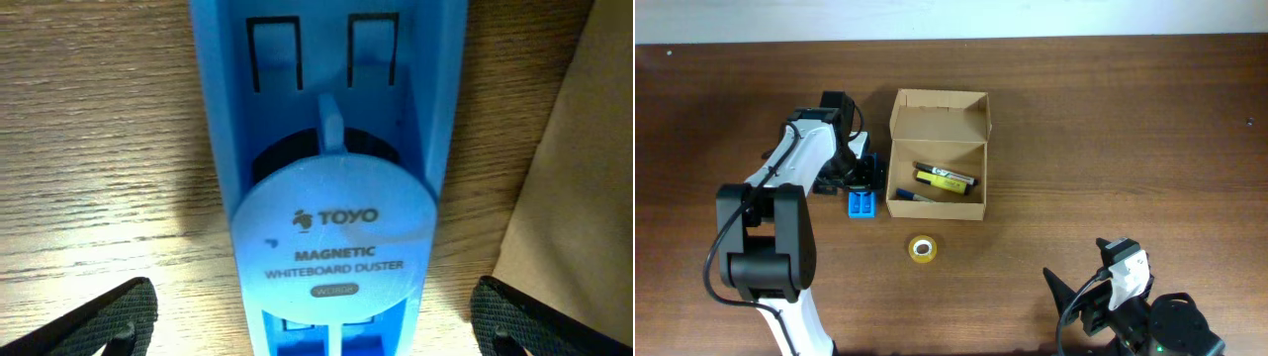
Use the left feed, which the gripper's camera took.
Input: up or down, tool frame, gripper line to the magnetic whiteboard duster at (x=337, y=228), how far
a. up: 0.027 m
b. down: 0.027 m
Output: a
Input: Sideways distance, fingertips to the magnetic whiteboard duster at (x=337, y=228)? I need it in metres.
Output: Right: 0.006 m
